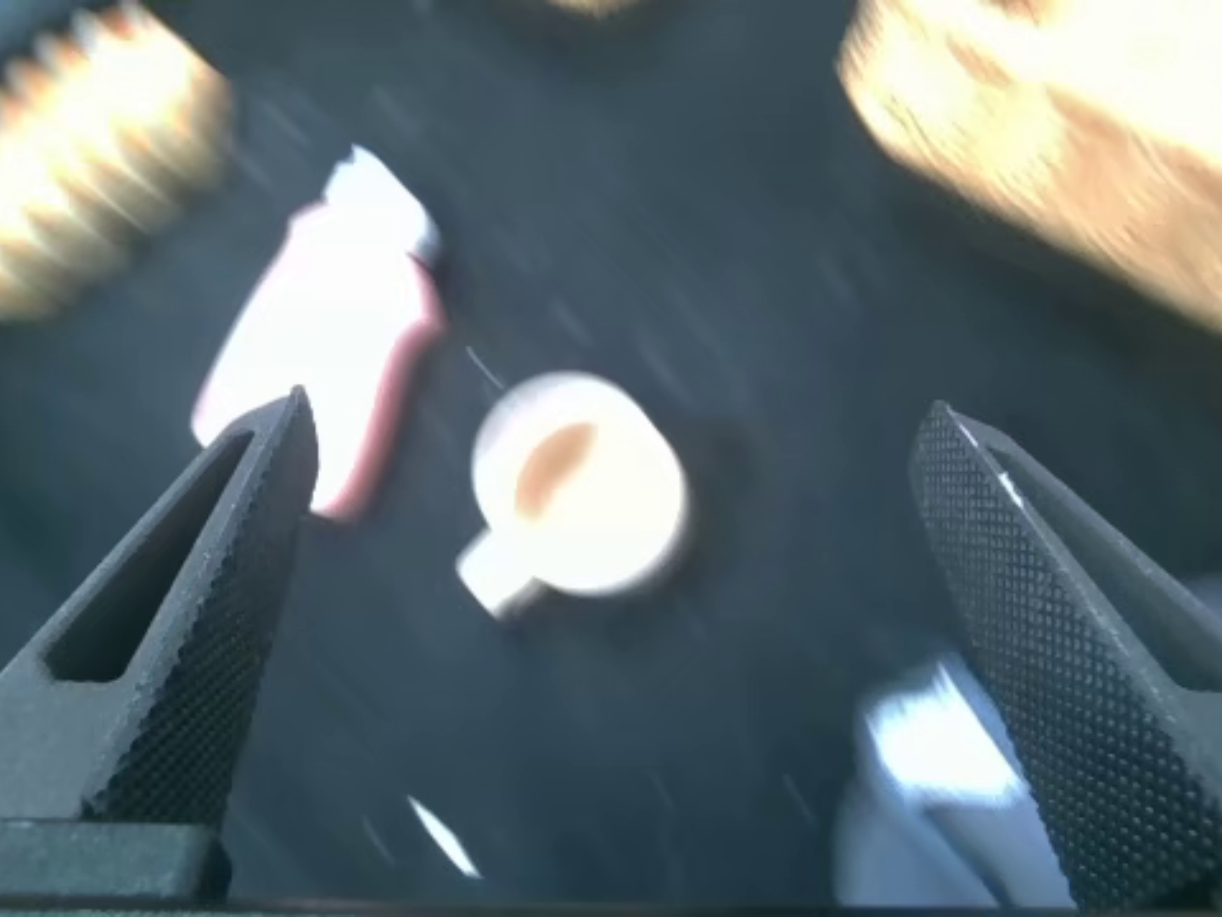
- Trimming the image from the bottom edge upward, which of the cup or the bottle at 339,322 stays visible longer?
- The bottle.
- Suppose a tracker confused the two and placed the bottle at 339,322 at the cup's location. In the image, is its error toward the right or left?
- Right.
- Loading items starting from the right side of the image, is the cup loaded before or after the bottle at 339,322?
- Before.
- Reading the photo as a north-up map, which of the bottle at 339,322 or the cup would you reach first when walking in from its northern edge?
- The bottle.
